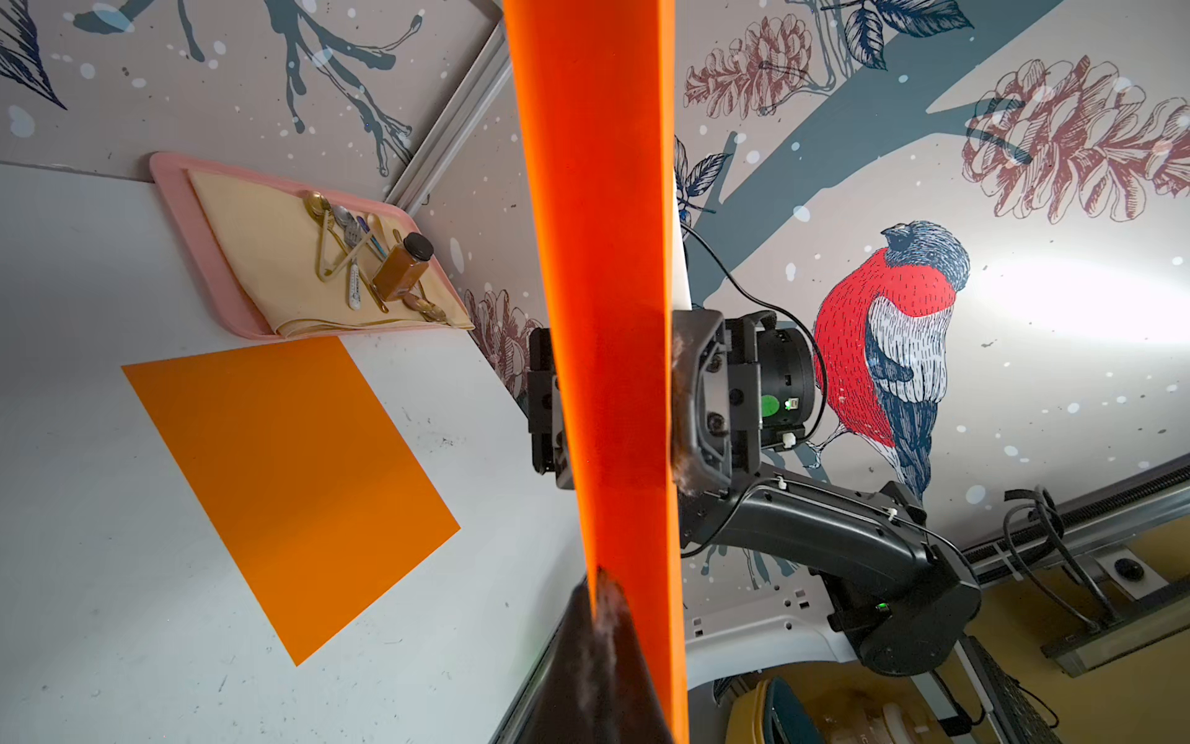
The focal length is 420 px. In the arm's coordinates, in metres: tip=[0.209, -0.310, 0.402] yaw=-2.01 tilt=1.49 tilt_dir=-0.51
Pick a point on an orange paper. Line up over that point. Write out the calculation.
Orange paper: at (320, 500)
Going straight down, the gripper lands: below the image
Gap right in the image ~ -0.026 m
Gap up in the image ~ 0.238 m
Image right, in the arm's axes = (cos(yaw), sin(yaw)) = (cos(-2.01), sin(-2.01)) = (-0.425, -0.905)
Image up, in the arm's axes = (-sin(yaw), cos(yaw)) = (0.905, -0.425)
Move = gap right * image right + gap up * image up = -0.026 * (-0.425, -0.905) + 0.238 * (0.905, -0.425) = (0.226, -0.078) m
Goal = tip + move = (0.209, -0.310) + (0.226, -0.078) = (0.435, -0.388) m
Length of the move = sqrt(0.226**2 + (-0.078)**2) = 0.239 m
Already lined up (within 0.02 m)? 0.239 >= 0.02, so no
